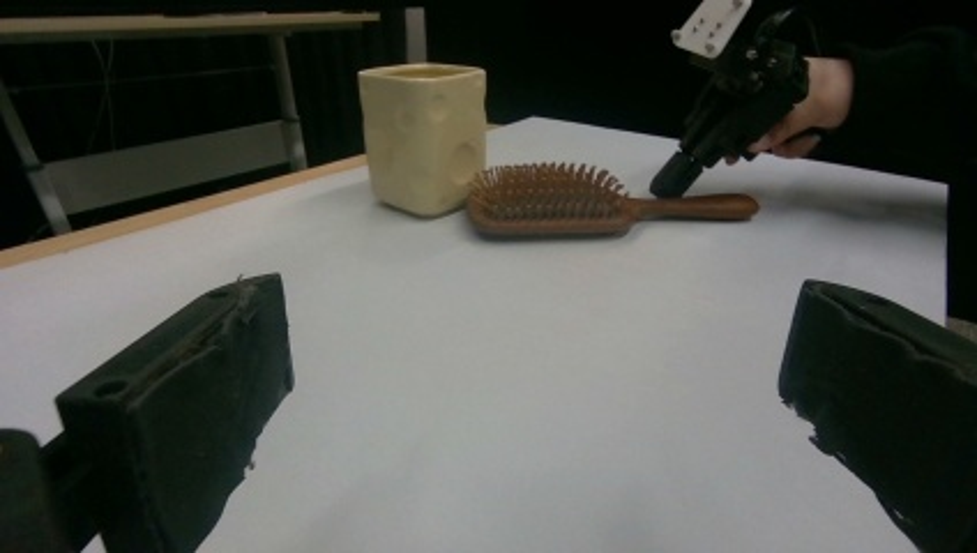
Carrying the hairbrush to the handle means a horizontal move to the right in the frame.
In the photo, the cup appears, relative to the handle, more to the left.
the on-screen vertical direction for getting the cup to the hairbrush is down
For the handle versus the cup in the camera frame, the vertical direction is down.
